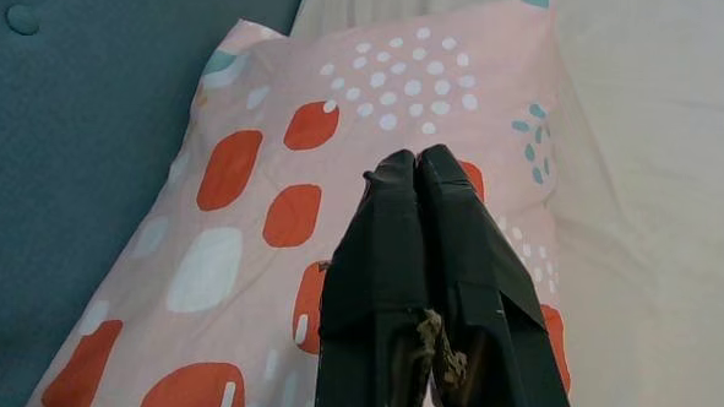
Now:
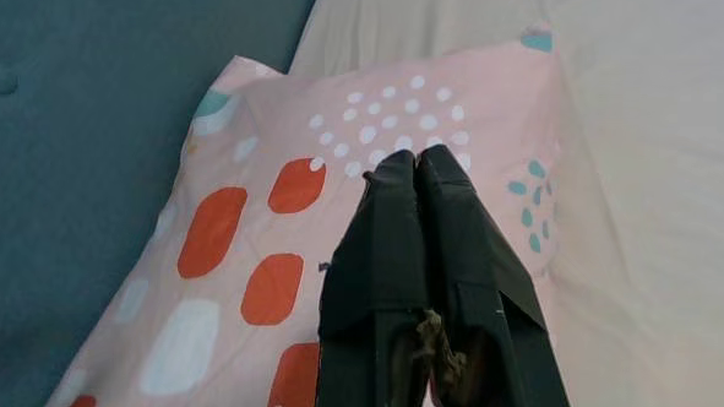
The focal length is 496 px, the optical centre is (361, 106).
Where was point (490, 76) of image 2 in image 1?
[492, 27]
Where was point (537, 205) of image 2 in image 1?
[538, 143]
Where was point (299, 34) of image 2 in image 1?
[296, 10]
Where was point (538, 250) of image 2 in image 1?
[540, 182]
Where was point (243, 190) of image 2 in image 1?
[258, 132]
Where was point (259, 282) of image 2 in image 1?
[279, 210]
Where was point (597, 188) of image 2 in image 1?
[590, 138]
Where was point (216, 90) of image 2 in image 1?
[222, 50]
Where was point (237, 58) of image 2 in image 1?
[241, 21]
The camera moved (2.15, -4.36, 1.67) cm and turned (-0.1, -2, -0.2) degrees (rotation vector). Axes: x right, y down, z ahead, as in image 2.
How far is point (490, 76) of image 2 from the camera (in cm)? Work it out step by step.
Match in image 1: (492, 27)
Lens distortion: small
Without the rotation = (492, 27) rotated by (0.1, 2, 0.2) degrees = (511, 26)
Disparity in y = 26 − 76 = -50 px
Pixels from centre = 26 − 106 = -80 px
Depth = (focal length × move down − pixels from centre × move ahead) / disparity = (496 × (-4.36) − (-80) × 1.67) / (-50) = (-2162.56 − (-133.6)) / (-50) = -2028.96 / (-50) = 40.6 cm
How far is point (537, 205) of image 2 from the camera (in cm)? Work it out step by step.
Match in image 1: (538, 143)
Lens distortion: small
Without the rotation = (538, 143) rotated by (0.1, 2, 0.2) degrees = (558, 143)
Disparity in y = 143 − 205 = -62 px
Pixels from centre = 143 − 106 = 37 px
Depth = (focal length × move down − pixels from centre × move ahead) / disparity = (496 × (-4.36) − 37 × 1.67) / (-62) = (-2162.56 − 61.79) / (-62) = -2224.35 / (-62) = 35.9 cm
